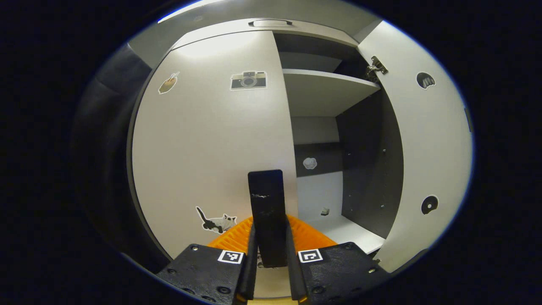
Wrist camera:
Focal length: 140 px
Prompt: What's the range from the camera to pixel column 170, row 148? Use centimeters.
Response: 13.6

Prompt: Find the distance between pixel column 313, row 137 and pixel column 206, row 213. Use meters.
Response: 0.405

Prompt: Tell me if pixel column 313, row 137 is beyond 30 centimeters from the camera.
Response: Yep.

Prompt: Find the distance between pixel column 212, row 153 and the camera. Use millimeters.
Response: 139

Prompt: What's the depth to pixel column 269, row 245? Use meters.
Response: 0.113

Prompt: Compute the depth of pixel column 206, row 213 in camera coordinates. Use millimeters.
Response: 134

